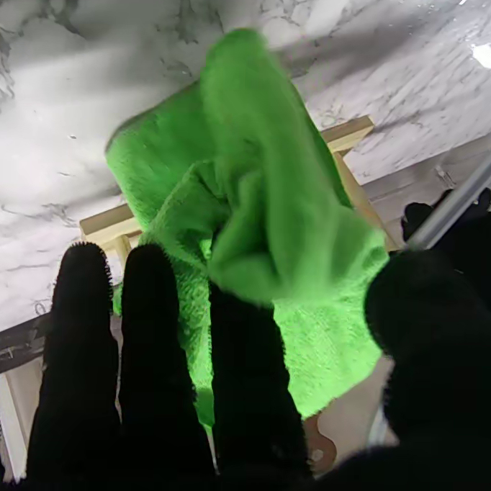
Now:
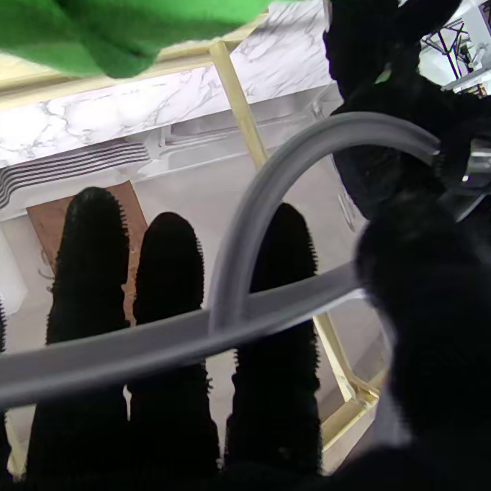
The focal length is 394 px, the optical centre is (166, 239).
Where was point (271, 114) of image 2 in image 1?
[392, 186]
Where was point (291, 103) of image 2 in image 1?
[412, 174]
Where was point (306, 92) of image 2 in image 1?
[425, 161]
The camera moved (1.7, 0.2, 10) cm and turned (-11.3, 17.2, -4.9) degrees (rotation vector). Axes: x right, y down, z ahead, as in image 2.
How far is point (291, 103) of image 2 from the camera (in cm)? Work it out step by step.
Same point in image 1: (412, 174)
Lens distortion: small
Corrected for the turn = (412, 174) rotated by (11.3, -17.2, 4.9) degrees = (284, 119)
Parallax in y = 119 − 103 = 16 px
Pixels from centre = 119 − 239 = -120 px
Depth = (focal length × move down − pixels from centre × move ahead) / parallax = (394 × 0.2 − (-120) × 10) / 16 = (78.8 − (-1200)) / 16 = 1278.8 / 16 = 79.9 cm
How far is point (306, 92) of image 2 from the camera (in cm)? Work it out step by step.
Same point in image 1: (425, 161)
Lens distortion: small
Corrected for the turn = (425, 161) rotated by (11.3, -17.2, 4.9) degrees = (296, 109)
Parallax in y = 109 − 92 = 17 px
Pixels from centre = 109 − 239 = -130 px
Depth = (focal length × move down − pixels from centre × move ahead) / parallax = (394 × 0.2 − (-130) × 10) / 17 = (78.8 − (-1300)) / 17 = 1378.8 / 17 = 81.1 cm
